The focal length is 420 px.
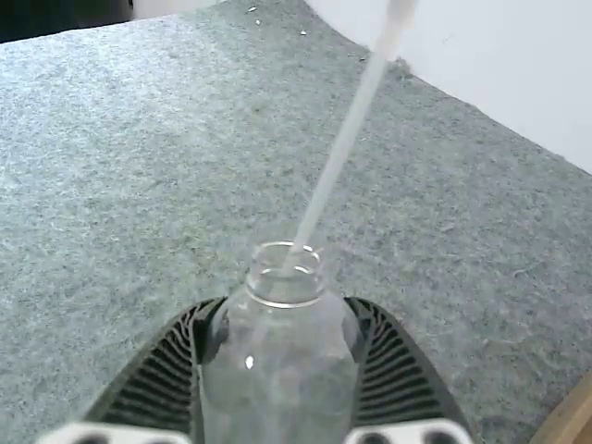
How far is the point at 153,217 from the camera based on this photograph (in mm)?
290

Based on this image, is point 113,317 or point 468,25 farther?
point 468,25

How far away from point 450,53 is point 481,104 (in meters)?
0.066

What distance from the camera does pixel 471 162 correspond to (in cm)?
37.9

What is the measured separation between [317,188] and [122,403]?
261 millimetres

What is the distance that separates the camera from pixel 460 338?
0.858 feet

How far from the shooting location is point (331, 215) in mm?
314

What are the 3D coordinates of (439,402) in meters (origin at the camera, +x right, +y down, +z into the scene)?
(0.027, 0.036, 0.083)

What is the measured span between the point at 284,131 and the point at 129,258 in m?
0.174

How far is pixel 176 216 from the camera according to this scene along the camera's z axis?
29.3 centimetres

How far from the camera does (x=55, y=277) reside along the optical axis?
25.4cm

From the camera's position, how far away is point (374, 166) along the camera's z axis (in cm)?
35.9

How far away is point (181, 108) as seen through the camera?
37.6cm

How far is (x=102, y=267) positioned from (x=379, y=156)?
0.236 metres

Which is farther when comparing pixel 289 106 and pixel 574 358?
pixel 289 106

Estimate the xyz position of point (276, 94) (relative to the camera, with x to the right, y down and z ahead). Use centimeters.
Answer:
(-2.8, -12.5, 40.8)

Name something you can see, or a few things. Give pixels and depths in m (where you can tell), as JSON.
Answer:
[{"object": "clear bottle", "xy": [278, 371]}, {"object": "dip tube", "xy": [347, 139], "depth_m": 0.378}]

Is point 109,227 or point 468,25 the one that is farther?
point 468,25
